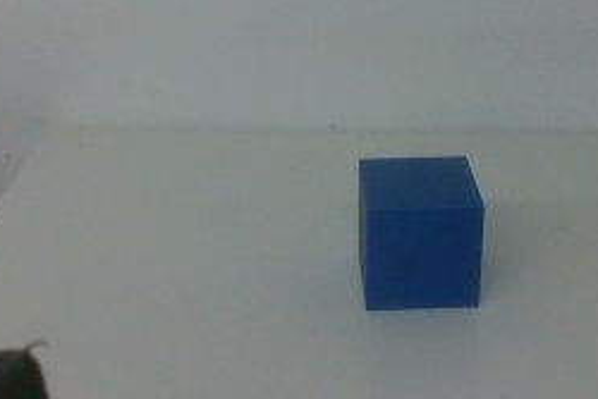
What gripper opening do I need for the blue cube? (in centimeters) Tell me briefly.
It measures about 5.0 centimetres.
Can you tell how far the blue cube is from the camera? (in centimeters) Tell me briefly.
I'd estimate 45.3 centimetres.
